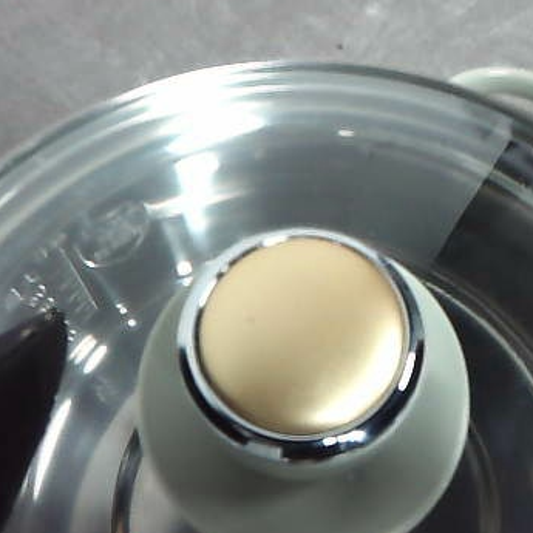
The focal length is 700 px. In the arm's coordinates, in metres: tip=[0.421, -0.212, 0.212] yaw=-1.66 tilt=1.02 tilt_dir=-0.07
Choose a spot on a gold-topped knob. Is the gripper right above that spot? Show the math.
Gold-topped knob: pixel (300, 348)
Where the gripper would land: (302, 328)
Error right in the image: about -0.001 m
Error up in the image: about -0.004 m
Image right, in the arm's axes = (cos(yaw), sin(yaw)) = (cos(-1.66), sin(-1.66)) = (-0.089, -0.996)
Image up, in the arm's axes = (-sin(yaw), cos(yaw)) = (0.996, -0.089)
Move = error right * image right + error up * image up = -0.001 * (-0.089, -0.996) + (-0.004) * (0.996, -0.089) = (-0.004, 0.001) m
Goal = tip + move = (0.421, -0.212) + (-0.004, 0.001) = (0.417, -0.211) m
Distance to move = sqrt((-0.004)^2 + 0.001^2) = 0.004 m
Lined up (within 0.02 m)? 0.004 < 0.02, so yes
